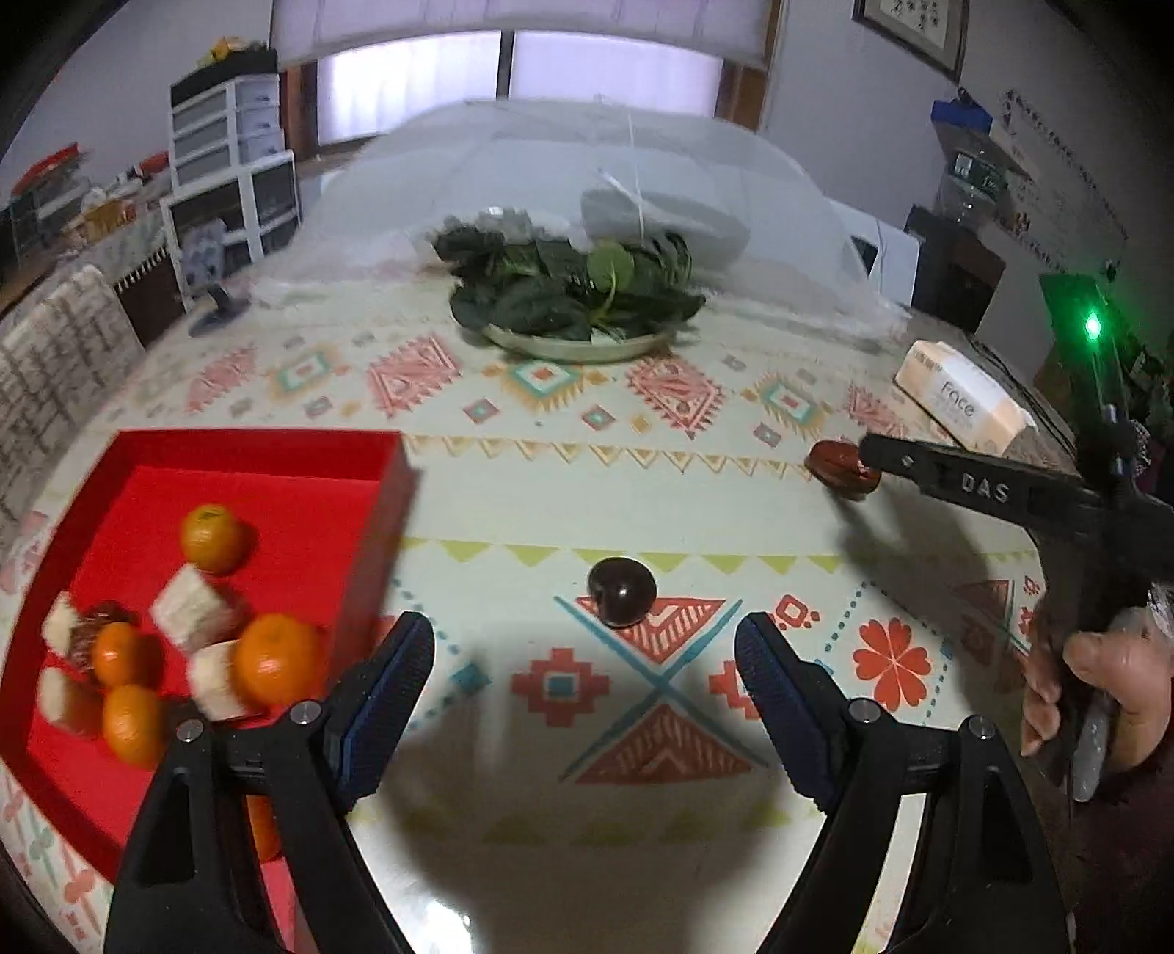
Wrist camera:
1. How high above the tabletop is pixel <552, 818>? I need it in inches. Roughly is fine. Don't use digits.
Zero inches.
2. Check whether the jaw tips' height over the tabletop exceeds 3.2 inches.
No.
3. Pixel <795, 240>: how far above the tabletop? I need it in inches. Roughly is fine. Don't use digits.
Three inches.
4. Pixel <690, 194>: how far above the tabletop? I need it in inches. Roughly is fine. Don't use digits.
Four inches.
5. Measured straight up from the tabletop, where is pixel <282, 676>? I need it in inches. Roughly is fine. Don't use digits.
One inch.
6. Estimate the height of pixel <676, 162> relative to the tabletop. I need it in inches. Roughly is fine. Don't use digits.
Five inches.
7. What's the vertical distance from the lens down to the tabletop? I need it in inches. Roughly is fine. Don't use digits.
Seven inches.
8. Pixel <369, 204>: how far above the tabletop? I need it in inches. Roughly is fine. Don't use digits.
Three inches.
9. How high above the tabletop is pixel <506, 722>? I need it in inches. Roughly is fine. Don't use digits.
Zero inches.
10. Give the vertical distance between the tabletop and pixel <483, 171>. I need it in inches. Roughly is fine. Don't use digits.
Four inches.
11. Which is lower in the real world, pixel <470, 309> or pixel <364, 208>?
Pixel <470, 309>.
